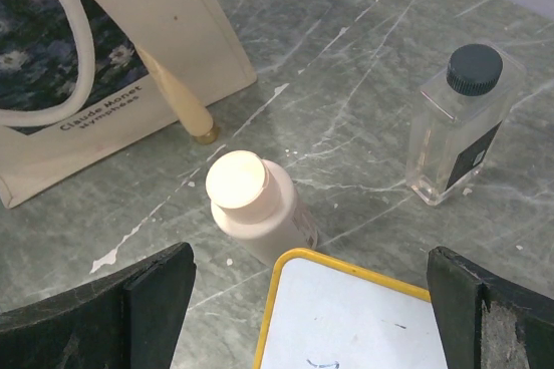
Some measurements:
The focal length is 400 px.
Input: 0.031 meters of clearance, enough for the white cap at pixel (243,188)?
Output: No.
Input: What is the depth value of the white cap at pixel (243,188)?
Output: 28.4 centimeters.
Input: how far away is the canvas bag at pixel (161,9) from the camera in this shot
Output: 39.0 centimeters.
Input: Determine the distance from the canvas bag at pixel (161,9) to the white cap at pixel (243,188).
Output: 23.6 centimeters.
